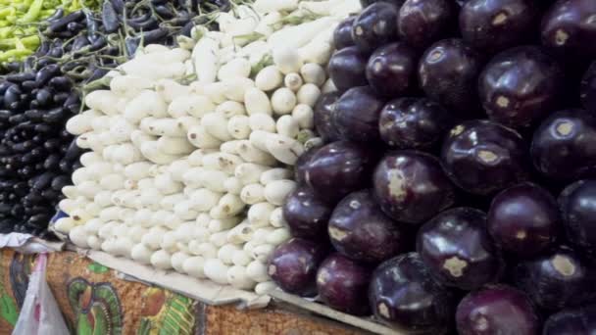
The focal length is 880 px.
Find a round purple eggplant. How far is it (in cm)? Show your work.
Position in the image: (484, 157)
Edges: (441, 150), (527, 165)
Span in pixels = √((527 - 441)² + (165 - 150)²) = 87 px
Physical span ≈ 11.0 cm
Depth = focal length × physical span / span in pixels = 880 × 11.0 / 87 = 111.3 cm
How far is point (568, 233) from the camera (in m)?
1.063
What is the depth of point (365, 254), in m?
1.254
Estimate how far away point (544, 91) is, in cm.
108.1
